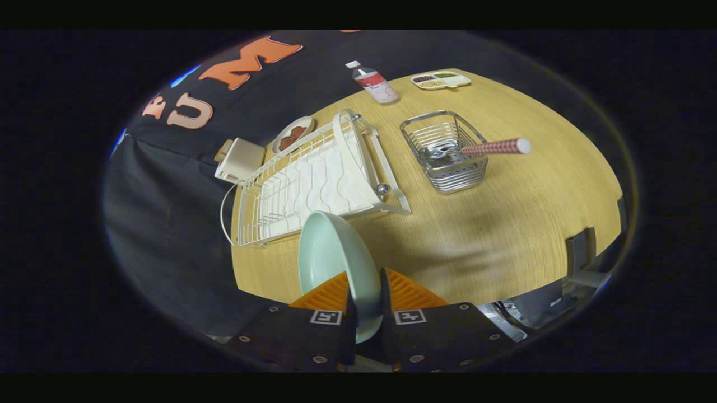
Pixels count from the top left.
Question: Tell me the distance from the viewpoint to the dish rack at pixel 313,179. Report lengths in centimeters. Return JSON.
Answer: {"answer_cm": 41.2}

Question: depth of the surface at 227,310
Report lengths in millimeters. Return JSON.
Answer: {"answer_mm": 649}

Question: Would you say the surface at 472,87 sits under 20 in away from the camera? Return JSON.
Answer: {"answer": true}

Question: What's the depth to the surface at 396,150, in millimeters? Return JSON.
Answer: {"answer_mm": 328}

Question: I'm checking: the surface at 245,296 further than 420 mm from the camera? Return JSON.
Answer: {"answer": true}

